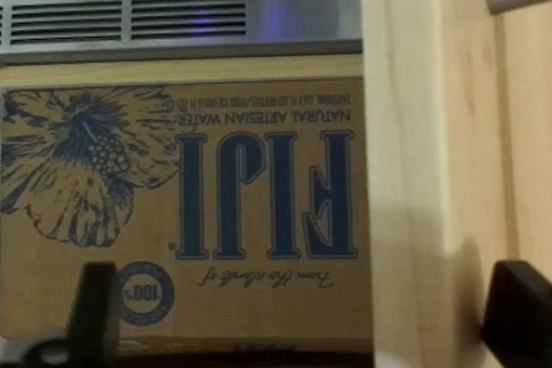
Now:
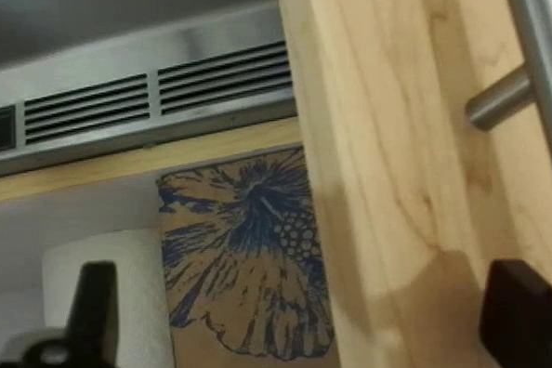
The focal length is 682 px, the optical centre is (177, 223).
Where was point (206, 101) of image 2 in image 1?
[48, 39]
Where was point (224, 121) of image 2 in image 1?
[61, 57]
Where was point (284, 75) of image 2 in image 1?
[115, 29]
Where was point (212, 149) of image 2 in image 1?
[50, 77]
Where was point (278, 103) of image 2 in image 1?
[105, 50]
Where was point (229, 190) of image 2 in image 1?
[59, 112]
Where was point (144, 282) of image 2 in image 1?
out of view
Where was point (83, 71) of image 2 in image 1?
out of view
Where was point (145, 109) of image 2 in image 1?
out of view
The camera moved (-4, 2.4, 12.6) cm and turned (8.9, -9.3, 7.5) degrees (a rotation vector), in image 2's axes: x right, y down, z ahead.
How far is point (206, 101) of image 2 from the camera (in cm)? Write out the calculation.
Match in image 1: (48, 39)
Lens distortion: small
Without the rotation = (48, 39) rotated by (-8.9, 9.3, -7.5) degrees = (147, 162)
Shift in y = 162 − 101 = 61 px
Pixels from centre = 162 − 223 = -61 px
Depth = (focal length × move down − pixels from centre × move ahead) / shift = (682 × 2.4 − (-61) × 12.6) / 61 = (1636.8 − (-768.6)) / 61 = 2405.4 / 61 = 39.4 cm
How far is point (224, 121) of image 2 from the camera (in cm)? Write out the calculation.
Match in image 1: (61, 57)
Lens distortion: small
Without the rotation = (61, 57) rotated by (-8.9, 9.3, -7.5) degrees = (161, 176)
Shift in x = 161 − 224 = -63 px
Pixels from centre = 161 − 177 = -16 px
Depth = (focal length × move right − pixels from centre × move ahead) / shift = (682 × (-4) − (-16) × 12.6) / (-63) = (-2728 − (-201.6)) / (-63) = -2526.4 / (-63) = 40.1 cm
